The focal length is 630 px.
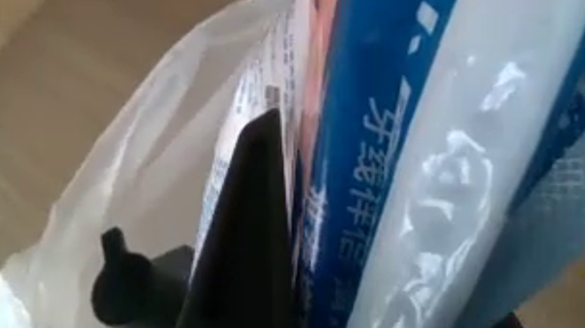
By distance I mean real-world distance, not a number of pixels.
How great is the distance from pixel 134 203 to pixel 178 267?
0.392 feet

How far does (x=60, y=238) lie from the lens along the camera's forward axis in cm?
37.0

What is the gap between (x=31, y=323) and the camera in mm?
274

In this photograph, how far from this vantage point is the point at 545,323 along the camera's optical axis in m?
0.321

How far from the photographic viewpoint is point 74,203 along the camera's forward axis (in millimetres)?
379

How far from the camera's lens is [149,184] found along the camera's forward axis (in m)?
0.385

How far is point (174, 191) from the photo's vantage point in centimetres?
39.3

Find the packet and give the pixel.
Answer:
(512,120)

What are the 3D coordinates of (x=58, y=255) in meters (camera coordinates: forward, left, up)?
(0.362, 0.137, -0.054)

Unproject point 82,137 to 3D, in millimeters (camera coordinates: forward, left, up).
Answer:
(510, 173, 21)

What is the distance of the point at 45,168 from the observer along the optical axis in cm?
50.5

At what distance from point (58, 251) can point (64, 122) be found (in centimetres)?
19.4

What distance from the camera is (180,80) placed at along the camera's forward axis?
14.89 inches
